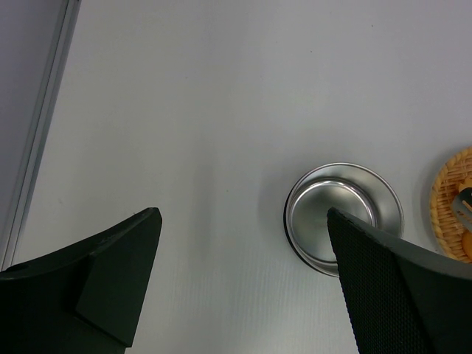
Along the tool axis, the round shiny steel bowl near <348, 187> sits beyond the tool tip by 136 mm.
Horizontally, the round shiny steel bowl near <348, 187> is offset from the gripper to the right.
